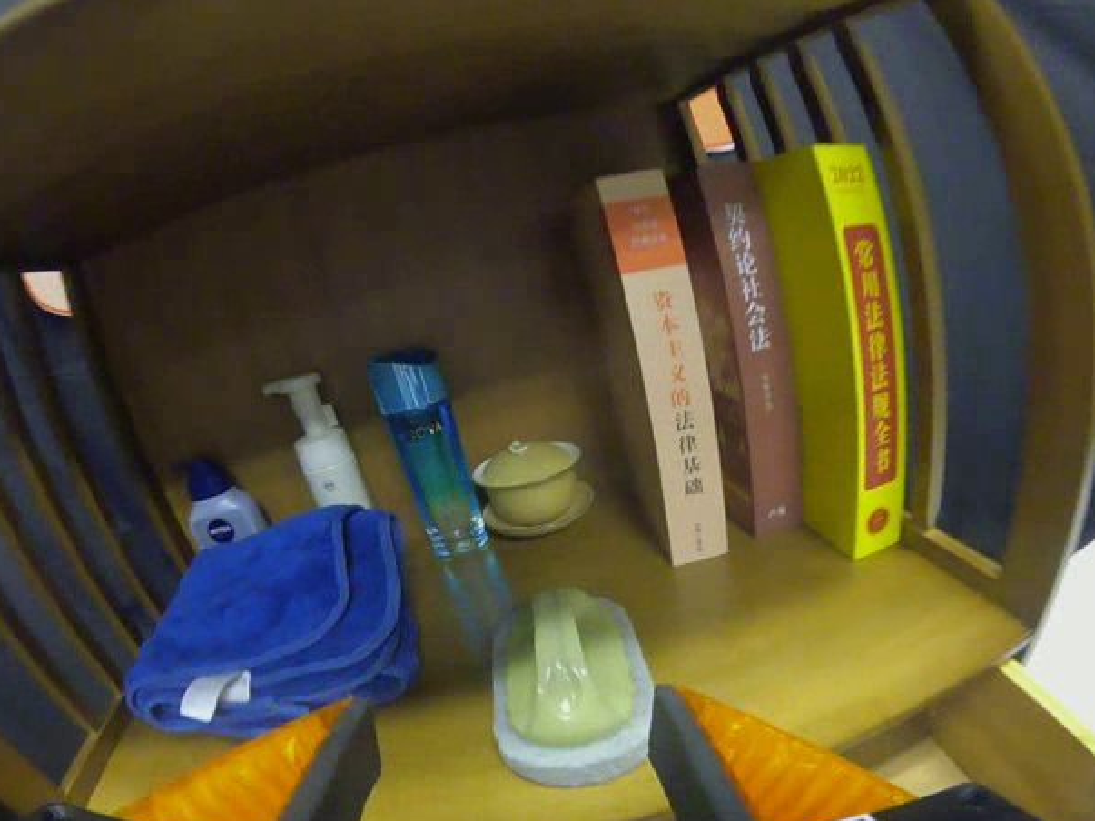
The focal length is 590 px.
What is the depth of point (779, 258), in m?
0.309
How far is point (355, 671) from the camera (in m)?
0.300
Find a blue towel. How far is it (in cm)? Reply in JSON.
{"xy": [286, 614], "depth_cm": 31.9}
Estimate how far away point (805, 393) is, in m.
0.338
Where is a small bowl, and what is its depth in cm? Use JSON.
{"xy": [527, 473], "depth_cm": 44.8}
